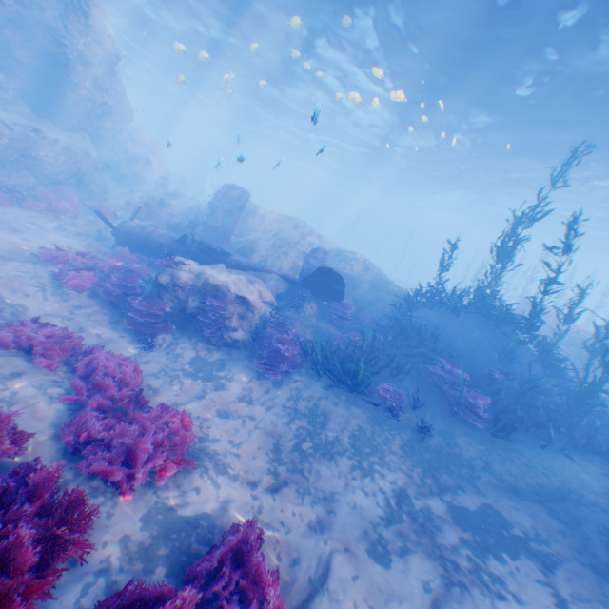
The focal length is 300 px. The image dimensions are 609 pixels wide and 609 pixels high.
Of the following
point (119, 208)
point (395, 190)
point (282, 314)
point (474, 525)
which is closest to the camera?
point (474, 525)

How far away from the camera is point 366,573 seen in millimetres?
4613

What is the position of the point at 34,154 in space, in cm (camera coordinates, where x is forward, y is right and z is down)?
(1498, -1328, -738)

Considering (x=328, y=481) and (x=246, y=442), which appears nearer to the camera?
(x=328, y=481)

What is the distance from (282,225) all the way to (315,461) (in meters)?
14.6

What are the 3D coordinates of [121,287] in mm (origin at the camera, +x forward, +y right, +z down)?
(9812, -5903, -537)

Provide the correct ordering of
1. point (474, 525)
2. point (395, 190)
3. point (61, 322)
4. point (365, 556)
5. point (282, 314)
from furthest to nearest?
point (395, 190), point (282, 314), point (61, 322), point (474, 525), point (365, 556)

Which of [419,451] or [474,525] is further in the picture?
[419,451]

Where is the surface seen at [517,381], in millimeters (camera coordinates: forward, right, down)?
(10039, 7012, 2525)

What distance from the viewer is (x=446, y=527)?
550 centimetres

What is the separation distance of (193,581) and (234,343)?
283 inches

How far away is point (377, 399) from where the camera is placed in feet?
30.1

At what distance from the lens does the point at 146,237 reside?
43.7 ft

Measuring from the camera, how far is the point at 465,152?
82.0 ft

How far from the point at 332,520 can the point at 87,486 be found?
13.3ft

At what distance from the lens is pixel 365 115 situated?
973 inches

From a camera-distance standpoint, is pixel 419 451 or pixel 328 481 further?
pixel 419 451

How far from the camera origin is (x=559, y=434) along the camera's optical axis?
8.43m

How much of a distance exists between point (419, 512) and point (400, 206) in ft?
224

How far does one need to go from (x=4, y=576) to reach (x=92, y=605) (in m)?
1.25

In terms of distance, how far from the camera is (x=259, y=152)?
6128cm

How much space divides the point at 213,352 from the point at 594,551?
9.52 m

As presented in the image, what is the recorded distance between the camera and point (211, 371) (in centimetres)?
918
